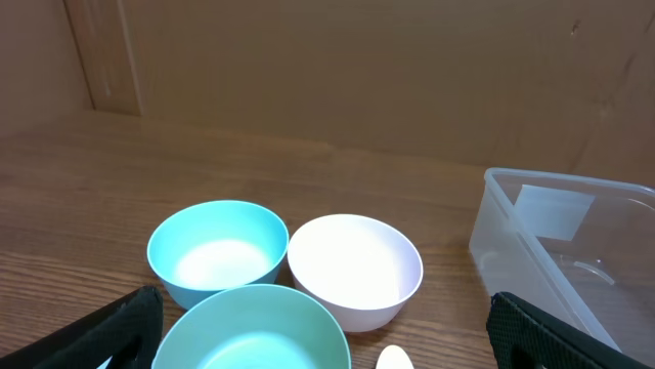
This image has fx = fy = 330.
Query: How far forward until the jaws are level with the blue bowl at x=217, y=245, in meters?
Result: 0.213 m
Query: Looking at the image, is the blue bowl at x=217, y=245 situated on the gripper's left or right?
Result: Left
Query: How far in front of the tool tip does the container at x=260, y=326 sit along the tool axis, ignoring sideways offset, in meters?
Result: 0.112 m
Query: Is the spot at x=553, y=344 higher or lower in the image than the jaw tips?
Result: Lower
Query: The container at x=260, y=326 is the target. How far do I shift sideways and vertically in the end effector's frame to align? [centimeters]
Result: Left by 5.2 cm, down by 13.9 cm
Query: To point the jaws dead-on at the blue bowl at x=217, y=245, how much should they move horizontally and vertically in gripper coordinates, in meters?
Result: Left by 0.116 m, down by 0.137 m
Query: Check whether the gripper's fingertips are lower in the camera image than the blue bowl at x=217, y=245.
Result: Yes
